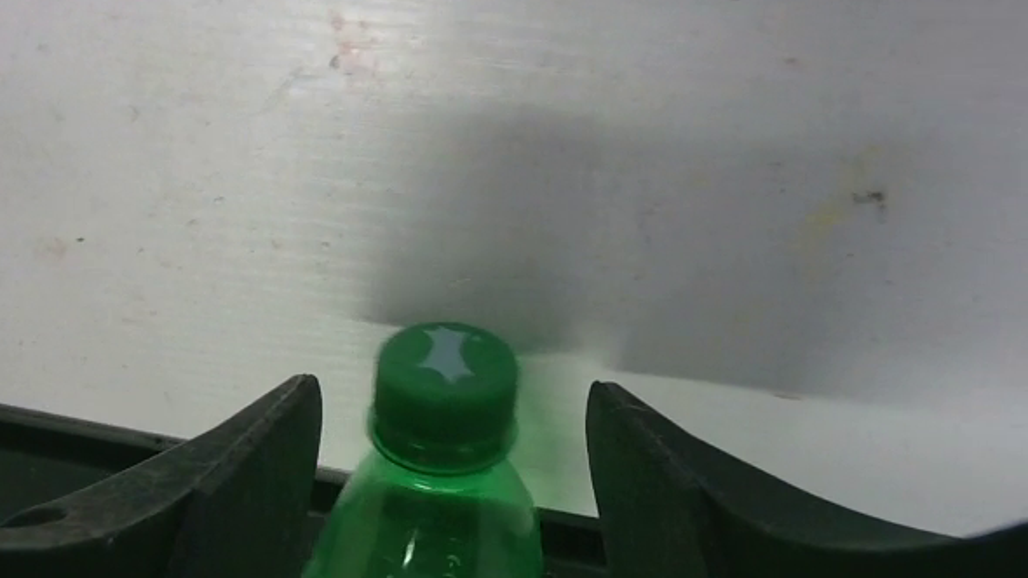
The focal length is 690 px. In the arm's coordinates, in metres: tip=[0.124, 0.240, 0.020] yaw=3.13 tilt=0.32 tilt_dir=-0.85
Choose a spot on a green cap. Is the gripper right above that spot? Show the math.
Green cap: pixel (445, 373)
Where the gripper would land: (453, 392)
Offset right in the picture ~ -0.003 m
Offset up in the picture ~ 0.004 m
Picture right, in the arm's axes = (cos(yaw), sin(yaw)) = (cos(3.13), sin(3.13)) = (-1.000, 0.012)
Picture up, in the arm's axes = (-sin(yaw), cos(yaw)) = (-0.012, -1.000)
Move = offset right * picture right + offset up * picture up = -0.003 * (-1.000, 0.012) + 0.004 * (-0.012, -1.000) = (0.003, -0.004) m
Target = tip + move = (0.124, 0.240) + (0.003, -0.004) = (0.127, 0.236) m
Length of the move = sqrt(0.003**2 + (-0.004)**2) = 0.005 m
Lined up (within 0.02 m)? 0.005 < 0.02, so yes
